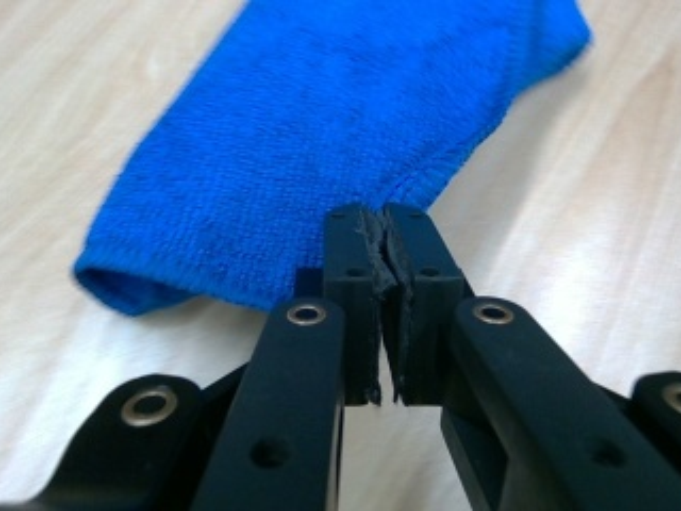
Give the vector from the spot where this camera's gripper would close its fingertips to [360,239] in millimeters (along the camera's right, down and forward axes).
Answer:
(-1, 1, -11)

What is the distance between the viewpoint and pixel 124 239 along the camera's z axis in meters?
0.104

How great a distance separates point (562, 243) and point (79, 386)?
139 millimetres

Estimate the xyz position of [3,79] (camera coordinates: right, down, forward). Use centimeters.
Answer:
(-12.2, -6.3, 16.6)

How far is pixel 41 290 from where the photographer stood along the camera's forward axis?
0.435 feet

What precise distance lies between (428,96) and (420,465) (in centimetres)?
10.4

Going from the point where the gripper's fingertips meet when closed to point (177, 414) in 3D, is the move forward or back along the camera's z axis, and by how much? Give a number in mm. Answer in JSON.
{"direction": "back", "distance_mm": 48}

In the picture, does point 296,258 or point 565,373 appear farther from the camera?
point 296,258

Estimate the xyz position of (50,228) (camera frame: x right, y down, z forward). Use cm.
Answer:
(-8.9, -0.8, 14.1)

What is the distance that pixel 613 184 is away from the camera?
142mm

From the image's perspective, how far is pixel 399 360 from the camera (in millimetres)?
88

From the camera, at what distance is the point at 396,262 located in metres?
0.093

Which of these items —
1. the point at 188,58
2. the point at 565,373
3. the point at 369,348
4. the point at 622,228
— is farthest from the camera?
the point at 188,58

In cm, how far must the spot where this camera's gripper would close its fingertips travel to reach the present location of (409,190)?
2.4

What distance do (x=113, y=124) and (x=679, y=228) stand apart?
18.2 centimetres

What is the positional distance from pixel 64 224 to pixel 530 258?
0.140m

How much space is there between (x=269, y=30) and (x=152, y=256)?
0.315 feet

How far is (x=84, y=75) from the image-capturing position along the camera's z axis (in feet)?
0.543

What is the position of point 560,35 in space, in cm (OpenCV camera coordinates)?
(7.5, -7.5, 15.6)

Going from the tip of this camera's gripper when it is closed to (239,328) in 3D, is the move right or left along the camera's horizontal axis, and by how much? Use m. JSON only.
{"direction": "left", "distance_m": 0.033}

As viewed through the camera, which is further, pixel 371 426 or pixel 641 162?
pixel 641 162

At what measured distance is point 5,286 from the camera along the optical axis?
0.438ft

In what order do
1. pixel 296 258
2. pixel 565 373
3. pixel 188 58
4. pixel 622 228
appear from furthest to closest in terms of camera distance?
pixel 188 58
pixel 622 228
pixel 296 258
pixel 565 373

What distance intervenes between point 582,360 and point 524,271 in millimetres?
28

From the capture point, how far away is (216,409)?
0.069m

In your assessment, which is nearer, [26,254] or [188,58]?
[26,254]

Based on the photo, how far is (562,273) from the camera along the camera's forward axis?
0.131 meters
